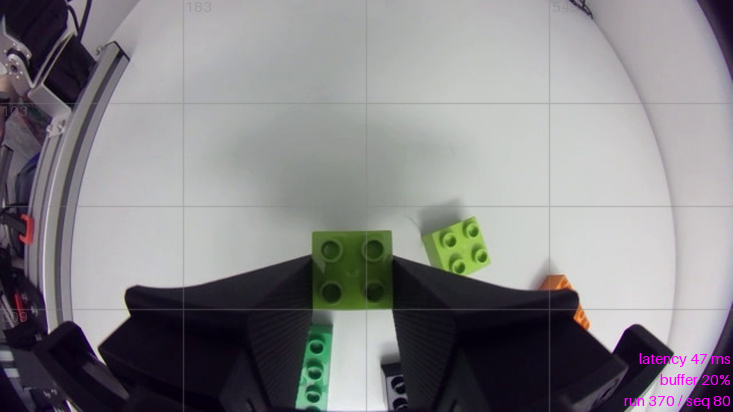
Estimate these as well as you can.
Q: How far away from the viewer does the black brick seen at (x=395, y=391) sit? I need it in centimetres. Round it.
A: 11 cm.
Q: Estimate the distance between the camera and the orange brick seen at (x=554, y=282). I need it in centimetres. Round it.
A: 14 cm.
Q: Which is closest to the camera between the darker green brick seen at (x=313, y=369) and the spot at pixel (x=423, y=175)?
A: The darker green brick seen at (x=313, y=369).
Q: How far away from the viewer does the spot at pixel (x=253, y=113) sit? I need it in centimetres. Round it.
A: 17 cm.
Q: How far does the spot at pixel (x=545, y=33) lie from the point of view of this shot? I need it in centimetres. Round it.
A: 25 cm.
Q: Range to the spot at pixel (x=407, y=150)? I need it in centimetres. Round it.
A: 17 cm.
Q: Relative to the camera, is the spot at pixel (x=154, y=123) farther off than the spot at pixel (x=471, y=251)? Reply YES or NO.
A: YES.
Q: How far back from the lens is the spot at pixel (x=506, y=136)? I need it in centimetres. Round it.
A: 18 cm.
